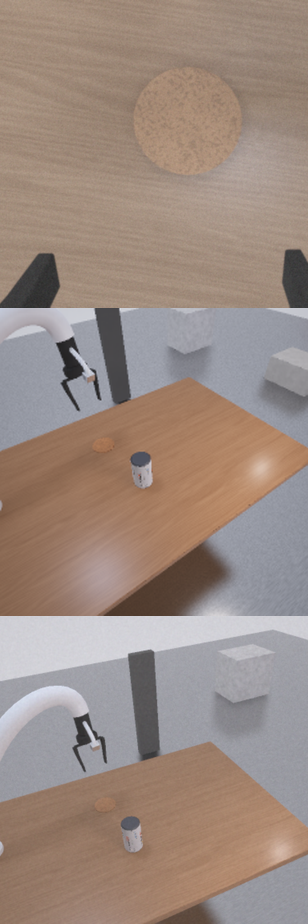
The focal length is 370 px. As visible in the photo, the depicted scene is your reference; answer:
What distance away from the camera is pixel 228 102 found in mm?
299

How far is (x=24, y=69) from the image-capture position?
0.317 meters

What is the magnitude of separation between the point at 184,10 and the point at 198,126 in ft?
0.299

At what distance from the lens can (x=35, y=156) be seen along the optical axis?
13.14 inches

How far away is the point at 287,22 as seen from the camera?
0.284 meters

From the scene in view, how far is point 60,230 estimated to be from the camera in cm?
34.7

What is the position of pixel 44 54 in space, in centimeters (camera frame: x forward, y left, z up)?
(31.2, 8.7, 7.9)

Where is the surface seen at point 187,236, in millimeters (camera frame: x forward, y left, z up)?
(335, -31, -74)

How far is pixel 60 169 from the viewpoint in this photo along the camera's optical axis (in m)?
0.334

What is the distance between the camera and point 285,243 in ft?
1.071

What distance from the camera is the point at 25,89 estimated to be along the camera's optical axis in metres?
0.321

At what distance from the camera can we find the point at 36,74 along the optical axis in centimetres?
31.7

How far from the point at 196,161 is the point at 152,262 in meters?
0.105

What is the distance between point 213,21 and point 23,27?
15.0cm

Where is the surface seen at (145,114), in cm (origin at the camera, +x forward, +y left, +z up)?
(31.0, 0.7, 3.3)
